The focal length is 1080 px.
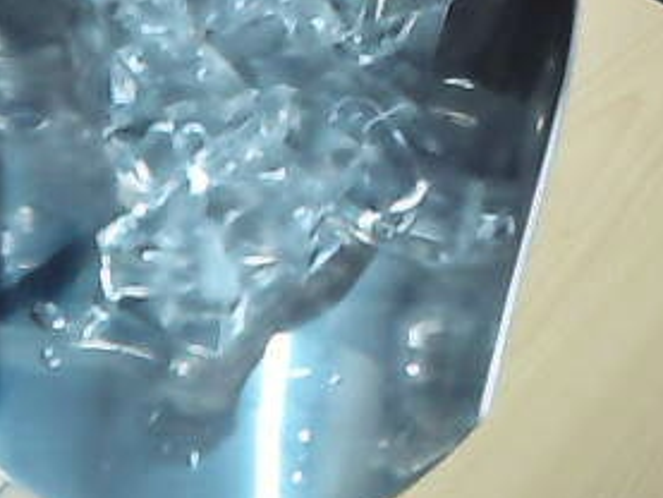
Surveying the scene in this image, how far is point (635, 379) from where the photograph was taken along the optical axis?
0.500 metres

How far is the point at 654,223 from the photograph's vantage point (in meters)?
0.578

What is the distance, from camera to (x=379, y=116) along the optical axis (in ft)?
0.666

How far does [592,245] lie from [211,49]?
1.281 ft

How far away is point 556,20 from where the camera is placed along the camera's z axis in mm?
215

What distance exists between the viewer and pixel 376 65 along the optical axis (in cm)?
20.9

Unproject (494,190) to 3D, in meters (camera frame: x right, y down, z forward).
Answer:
(0.029, -0.011, 0.200)

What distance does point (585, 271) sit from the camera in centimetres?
54.3

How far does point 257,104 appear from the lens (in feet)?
0.645

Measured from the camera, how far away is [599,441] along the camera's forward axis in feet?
1.543

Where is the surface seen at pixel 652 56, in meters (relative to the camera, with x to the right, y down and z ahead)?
(0.199, -0.121, 0.693)

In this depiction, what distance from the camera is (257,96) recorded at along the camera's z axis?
0.649 feet

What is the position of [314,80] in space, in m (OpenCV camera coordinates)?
(-0.003, -0.032, 0.203)
